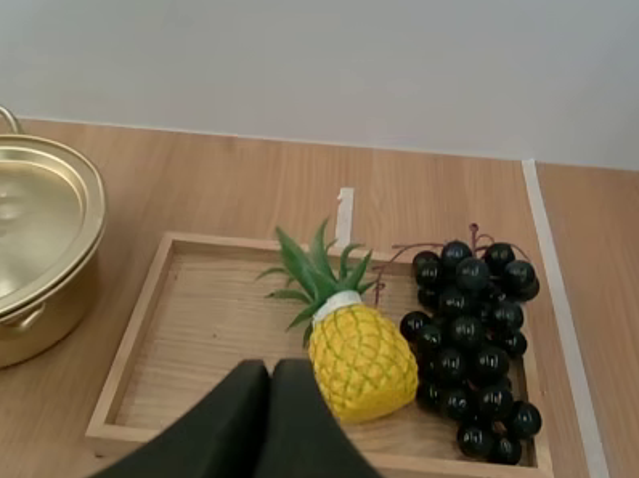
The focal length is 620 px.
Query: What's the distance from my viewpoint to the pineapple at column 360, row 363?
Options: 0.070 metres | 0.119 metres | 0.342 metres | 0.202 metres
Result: 0.342 metres
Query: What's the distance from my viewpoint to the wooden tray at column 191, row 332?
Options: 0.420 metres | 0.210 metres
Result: 0.420 metres
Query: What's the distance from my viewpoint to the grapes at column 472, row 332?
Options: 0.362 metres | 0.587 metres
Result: 0.362 metres
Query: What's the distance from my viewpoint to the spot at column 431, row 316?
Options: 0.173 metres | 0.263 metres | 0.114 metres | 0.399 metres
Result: 0.399 metres
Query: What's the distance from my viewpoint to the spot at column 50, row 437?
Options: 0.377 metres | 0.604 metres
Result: 0.377 metres
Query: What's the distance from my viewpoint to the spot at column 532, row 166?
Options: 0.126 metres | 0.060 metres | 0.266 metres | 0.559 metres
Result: 0.559 metres
